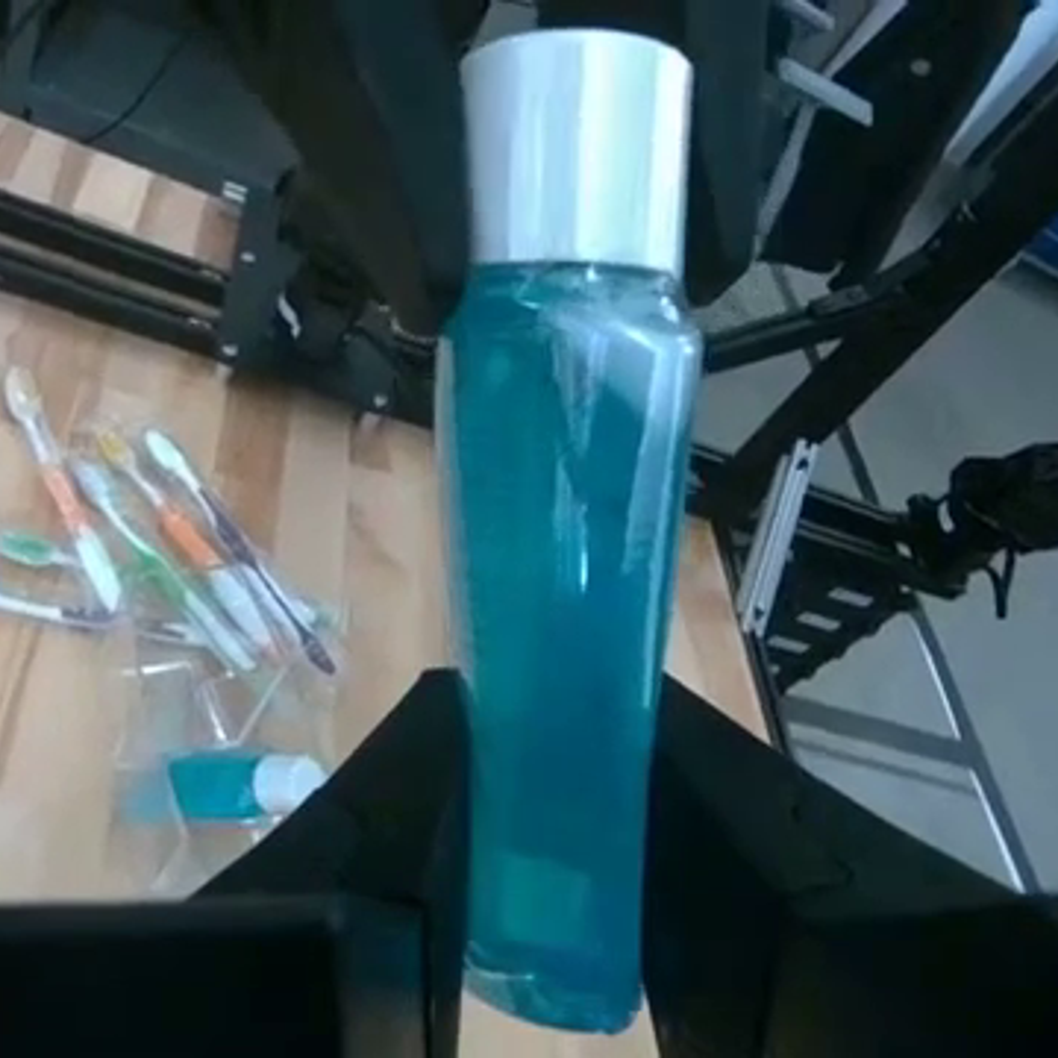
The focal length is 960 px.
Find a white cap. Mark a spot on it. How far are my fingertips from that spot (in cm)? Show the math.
Where the fingertips would meet: at (544, 704), depth ≈ 11.0 cm
White cap: at (577, 92), depth ≈ 7.9 cm
Forward = object depth − fingertip depth = 7.9 − 11.0 = -3.1 cm
Right of the fingertips ≈ 0.0 cm
Down from the fingertips ≈ -5.6 cm
Total distance = √(forward² + right² + down²) = √((-3.1)² + 0.0² + (-5.6)²) = 6.4 cm
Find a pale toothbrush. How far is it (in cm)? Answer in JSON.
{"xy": [22, 395], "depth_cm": 54.8}
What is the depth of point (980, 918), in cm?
4.0
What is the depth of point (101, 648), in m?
0.480
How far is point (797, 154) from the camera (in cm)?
228.3
